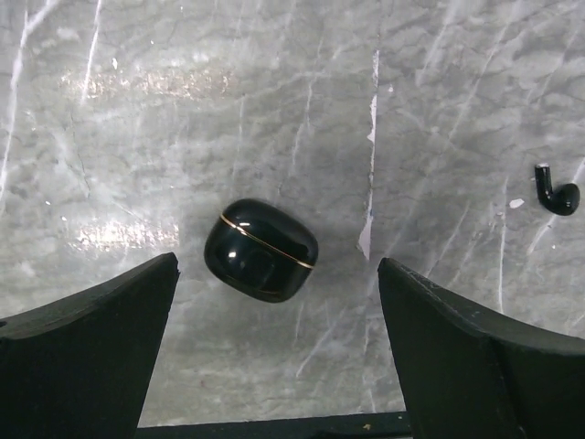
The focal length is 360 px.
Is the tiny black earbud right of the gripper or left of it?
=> right
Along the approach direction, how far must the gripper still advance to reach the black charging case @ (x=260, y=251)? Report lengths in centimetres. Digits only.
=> 1.5
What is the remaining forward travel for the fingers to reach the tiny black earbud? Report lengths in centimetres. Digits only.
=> 5.2
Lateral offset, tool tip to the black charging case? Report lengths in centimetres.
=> left 0.9
